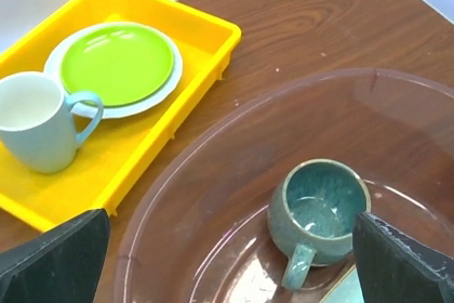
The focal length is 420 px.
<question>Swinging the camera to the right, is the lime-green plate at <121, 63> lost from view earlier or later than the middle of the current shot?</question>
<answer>earlier</answer>
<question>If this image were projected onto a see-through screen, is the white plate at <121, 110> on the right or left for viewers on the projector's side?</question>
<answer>left</answer>
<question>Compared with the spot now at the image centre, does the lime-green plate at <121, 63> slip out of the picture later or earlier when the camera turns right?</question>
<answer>earlier</answer>
